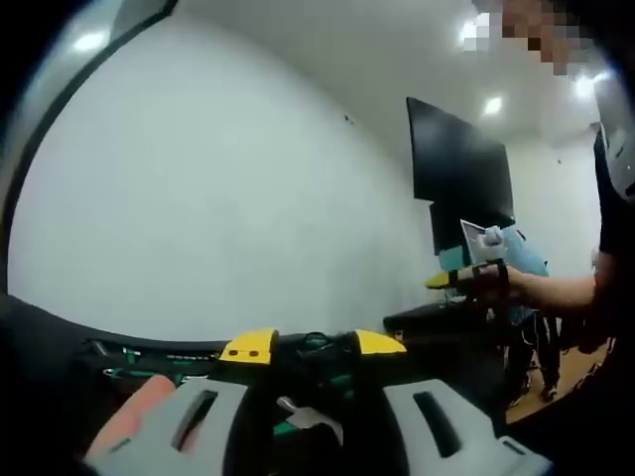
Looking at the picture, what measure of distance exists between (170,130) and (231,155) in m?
0.275

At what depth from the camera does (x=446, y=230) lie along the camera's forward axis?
3.570 feet

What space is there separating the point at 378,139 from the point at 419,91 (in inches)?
26.36

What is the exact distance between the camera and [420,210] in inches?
88.53

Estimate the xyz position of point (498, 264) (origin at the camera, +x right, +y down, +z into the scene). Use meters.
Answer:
(0.351, 0.054, 0.304)

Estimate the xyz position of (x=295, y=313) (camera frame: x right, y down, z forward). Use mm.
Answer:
(-105, 304, 786)

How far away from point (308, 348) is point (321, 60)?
1.797 m

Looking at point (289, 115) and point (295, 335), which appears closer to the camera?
point (295, 335)

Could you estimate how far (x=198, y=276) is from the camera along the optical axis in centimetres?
55.3

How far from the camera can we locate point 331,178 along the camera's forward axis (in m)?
1.159

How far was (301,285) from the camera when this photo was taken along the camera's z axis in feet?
2.764

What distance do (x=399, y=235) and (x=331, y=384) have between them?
62.10 inches

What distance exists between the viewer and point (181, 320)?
473 mm

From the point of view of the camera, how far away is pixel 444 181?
580 millimetres

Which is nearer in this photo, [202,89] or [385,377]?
[385,377]

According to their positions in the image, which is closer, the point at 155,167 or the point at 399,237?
the point at 155,167

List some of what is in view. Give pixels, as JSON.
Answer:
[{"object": "hammer", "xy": [310, 417]}]

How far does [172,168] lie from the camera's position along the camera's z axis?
1.746ft
